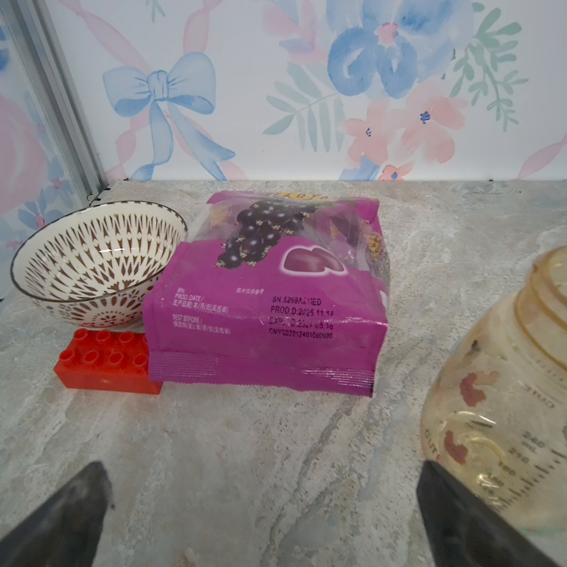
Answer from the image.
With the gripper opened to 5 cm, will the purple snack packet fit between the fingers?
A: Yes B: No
B
